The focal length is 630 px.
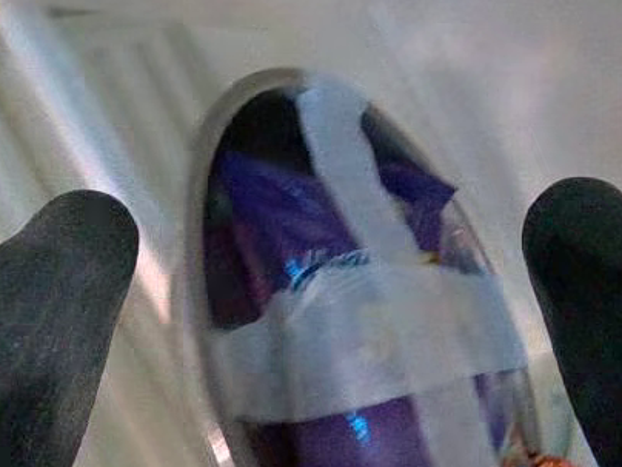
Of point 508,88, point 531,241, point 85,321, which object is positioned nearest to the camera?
point 85,321

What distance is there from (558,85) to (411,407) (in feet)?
0.77

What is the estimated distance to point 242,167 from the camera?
0.15 m

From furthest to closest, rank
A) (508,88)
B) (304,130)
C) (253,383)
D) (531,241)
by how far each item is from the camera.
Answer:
(508,88), (304,130), (253,383), (531,241)

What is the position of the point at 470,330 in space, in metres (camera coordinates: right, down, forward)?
(0.042, 0.026, 0.169)

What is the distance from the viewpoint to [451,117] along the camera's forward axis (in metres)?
0.34

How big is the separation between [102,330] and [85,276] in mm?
11

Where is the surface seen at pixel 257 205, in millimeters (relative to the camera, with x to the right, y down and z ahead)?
(-13, -7, 143)

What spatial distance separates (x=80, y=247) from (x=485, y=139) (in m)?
0.29

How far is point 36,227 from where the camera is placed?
0.08 m

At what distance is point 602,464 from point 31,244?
0.08 metres

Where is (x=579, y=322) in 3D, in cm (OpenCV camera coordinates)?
(3.7, 1.2, 8.8)

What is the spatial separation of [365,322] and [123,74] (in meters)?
0.28

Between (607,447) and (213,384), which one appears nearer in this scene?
(607,447)

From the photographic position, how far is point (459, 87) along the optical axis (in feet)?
1.08

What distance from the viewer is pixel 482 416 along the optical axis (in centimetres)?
15.4

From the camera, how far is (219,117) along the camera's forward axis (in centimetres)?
15.5

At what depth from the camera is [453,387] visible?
5.78 inches

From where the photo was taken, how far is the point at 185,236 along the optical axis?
0.435 feet

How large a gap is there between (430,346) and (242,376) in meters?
0.05

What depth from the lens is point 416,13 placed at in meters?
0.33

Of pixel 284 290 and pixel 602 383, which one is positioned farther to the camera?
pixel 284 290
